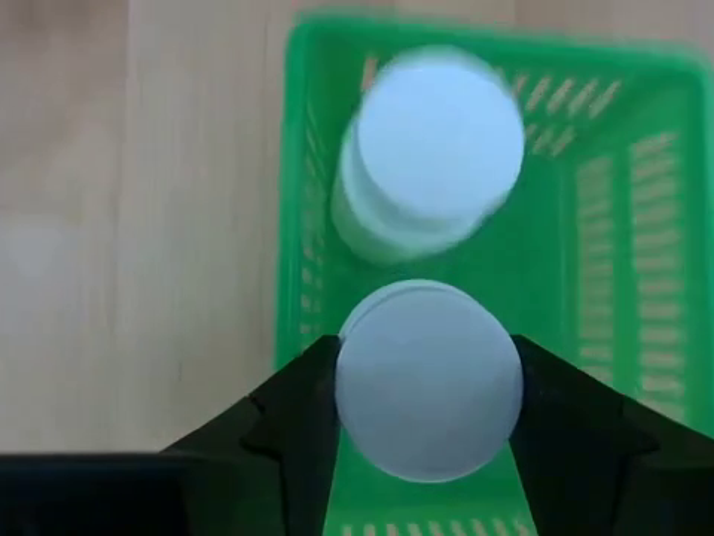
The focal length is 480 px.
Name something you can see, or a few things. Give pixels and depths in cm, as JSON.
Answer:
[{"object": "bright green slotted basket", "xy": [673, 238], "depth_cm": 13.5}]

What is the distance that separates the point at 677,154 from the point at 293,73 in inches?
4.26

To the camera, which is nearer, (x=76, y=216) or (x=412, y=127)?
(x=412, y=127)

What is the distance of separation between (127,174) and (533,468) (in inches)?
6.00

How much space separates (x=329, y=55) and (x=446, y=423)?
95 millimetres

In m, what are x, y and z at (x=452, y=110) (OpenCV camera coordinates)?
(0.019, -0.031, 0.095)

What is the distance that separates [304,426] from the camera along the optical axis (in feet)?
0.220

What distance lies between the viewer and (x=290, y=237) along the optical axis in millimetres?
112

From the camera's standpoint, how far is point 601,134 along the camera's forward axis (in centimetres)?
15.6

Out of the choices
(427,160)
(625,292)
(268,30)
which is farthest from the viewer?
(268,30)

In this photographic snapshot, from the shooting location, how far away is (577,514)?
0.221 ft

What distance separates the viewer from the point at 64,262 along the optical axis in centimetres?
16.2

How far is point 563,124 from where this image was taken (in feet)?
0.508

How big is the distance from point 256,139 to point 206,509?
0.150m

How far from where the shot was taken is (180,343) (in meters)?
0.162

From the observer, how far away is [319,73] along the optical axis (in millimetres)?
130

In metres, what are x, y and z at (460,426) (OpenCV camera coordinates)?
(0.019, 0.028, 0.085)

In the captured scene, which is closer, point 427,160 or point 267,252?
point 427,160
